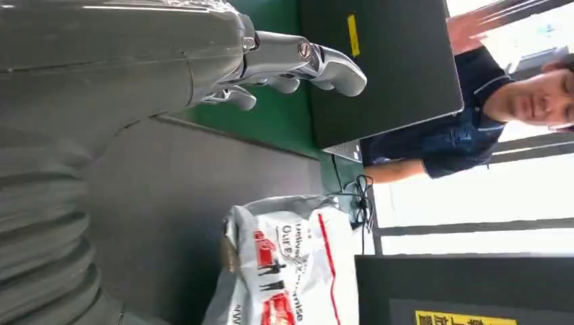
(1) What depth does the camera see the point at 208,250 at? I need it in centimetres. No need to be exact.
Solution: It's 22 centimetres away.
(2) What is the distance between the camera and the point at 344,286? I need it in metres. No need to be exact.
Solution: Roughly 0.22 metres.
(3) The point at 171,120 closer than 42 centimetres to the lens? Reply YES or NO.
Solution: YES
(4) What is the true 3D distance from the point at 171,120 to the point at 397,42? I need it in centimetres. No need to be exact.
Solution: Close to 32 centimetres.
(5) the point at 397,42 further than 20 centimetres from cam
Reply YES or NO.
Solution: YES
